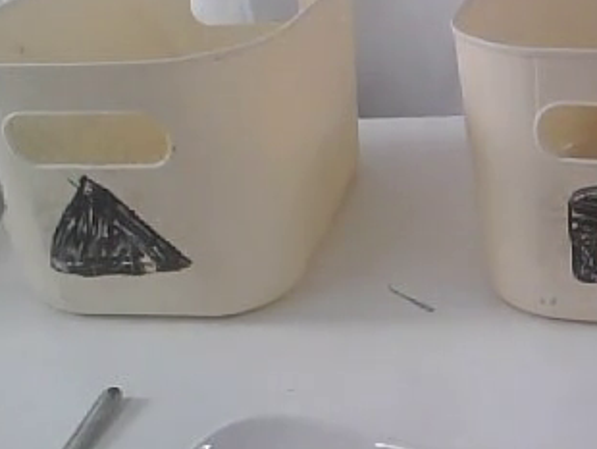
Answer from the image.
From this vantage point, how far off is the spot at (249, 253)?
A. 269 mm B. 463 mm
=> B. 463 mm
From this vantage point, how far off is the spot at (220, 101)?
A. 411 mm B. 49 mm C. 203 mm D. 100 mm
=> A. 411 mm
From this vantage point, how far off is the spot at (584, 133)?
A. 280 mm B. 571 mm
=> B. 571 mm
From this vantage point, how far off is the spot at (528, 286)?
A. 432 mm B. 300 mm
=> A. 432 mm
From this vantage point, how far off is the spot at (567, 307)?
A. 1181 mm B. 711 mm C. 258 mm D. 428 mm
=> D. 428 mm
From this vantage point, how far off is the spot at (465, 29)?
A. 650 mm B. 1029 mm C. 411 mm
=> C. 411 mm
